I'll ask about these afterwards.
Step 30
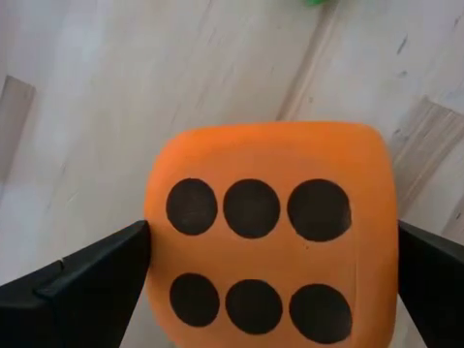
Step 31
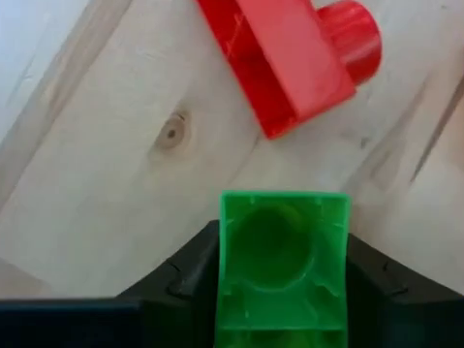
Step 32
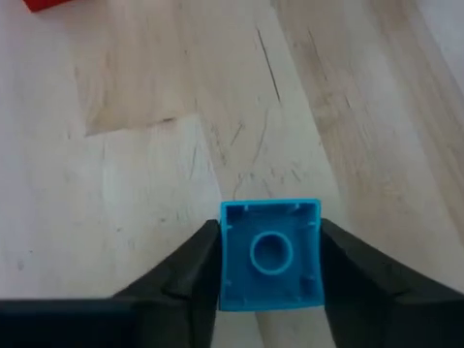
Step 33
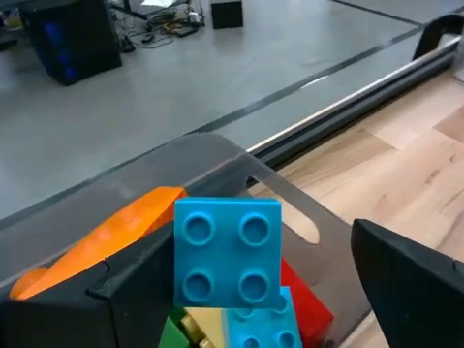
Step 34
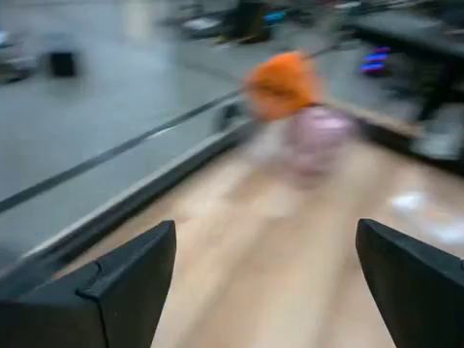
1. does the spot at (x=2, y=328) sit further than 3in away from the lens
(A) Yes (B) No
B
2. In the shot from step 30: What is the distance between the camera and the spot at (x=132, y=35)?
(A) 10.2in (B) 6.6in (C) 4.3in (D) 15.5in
B
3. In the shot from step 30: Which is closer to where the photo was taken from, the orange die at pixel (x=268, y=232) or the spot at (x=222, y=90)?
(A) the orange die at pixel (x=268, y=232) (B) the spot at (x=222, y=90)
A
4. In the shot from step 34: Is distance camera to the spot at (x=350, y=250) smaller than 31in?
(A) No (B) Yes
B
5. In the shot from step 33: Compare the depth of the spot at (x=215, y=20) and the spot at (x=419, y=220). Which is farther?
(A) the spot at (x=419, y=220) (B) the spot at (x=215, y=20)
B
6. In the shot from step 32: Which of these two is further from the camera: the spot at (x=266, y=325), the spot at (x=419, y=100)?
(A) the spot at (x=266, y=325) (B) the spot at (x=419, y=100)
B
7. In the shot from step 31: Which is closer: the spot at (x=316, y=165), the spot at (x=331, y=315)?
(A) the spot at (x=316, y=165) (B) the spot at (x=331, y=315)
B
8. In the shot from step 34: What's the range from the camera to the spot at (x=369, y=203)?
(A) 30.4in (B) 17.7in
B
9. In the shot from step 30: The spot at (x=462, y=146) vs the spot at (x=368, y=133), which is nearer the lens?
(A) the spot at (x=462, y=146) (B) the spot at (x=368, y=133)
B
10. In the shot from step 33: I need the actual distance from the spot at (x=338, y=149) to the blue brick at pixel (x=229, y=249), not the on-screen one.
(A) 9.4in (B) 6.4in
A
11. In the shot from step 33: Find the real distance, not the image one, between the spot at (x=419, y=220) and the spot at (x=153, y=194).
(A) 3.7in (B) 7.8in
B
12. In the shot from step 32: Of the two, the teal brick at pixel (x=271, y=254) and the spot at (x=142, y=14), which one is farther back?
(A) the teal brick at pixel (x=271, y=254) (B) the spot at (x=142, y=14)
B
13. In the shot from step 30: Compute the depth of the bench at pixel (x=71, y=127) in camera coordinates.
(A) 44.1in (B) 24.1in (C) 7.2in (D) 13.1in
C
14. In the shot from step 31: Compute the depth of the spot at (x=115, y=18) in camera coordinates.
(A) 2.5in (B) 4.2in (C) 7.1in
B
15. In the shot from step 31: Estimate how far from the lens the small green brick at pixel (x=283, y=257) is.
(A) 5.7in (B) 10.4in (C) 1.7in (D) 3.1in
D
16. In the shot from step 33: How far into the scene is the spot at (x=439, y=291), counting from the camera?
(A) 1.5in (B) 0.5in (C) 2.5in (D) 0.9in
C
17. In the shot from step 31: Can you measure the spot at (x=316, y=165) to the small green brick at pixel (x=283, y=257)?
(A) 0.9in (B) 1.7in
B
